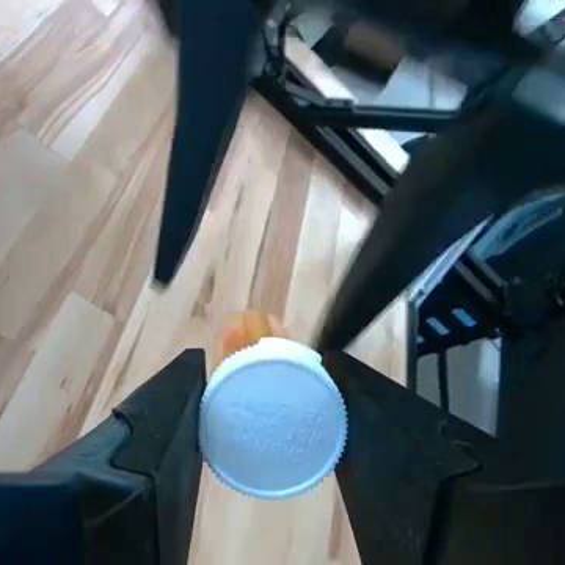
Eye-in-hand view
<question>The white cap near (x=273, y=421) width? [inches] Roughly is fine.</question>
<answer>approx. 1in</answer>
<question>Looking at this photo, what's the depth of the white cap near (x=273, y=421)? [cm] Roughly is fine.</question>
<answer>approx. 9cm</answer>
